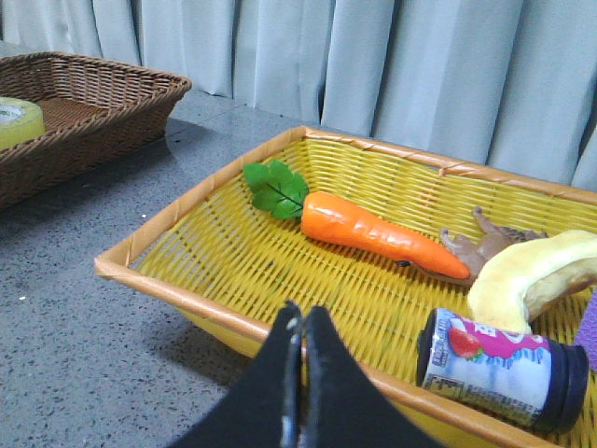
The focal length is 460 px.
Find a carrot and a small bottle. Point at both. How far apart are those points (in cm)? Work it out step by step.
Carrot: pixel (334, 219), depth ≈ 37.1 cm
Small bottle: pixel (529, 378), depth ≈ 23.5 cm
Difference across the image ≈ 11.9 cm
Depth difference = 37.1 - 23.5 = 13.6 cm
Straight-line distance = √(difference across the image² + depth difference²) = √(11.9² + 13.6²) = 18.1 cm
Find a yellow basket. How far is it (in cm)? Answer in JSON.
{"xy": [212, 256], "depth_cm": 32.7}
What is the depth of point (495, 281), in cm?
32.0
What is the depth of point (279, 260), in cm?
36.4
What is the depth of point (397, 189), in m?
0.44
